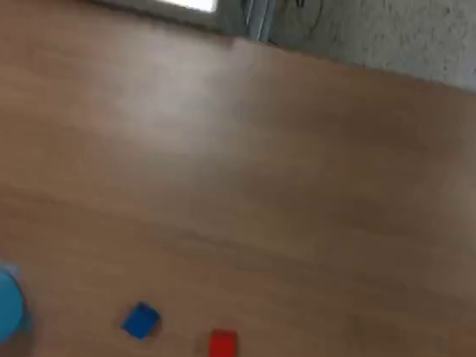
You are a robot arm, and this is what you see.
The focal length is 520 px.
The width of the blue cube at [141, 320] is 2.8 centimeters.
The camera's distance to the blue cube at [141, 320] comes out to 53.1 centimeters.
